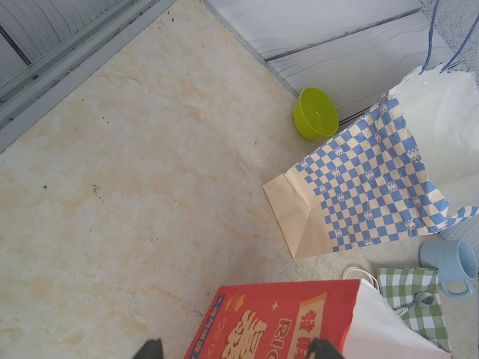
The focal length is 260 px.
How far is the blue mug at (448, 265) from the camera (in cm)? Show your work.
Physical span ≈ 14.2 cm
Endpoints: (447, 240), (450, 297)
Span in the image = √((450 - 447)² + (297 - 240)²) = 57 px
Distance = focal length · physical span / span in the image = 260 · 14.2 / 57 = 64.8 cm
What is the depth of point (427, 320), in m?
0.601
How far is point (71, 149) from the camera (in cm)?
36.1
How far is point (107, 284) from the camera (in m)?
0.340
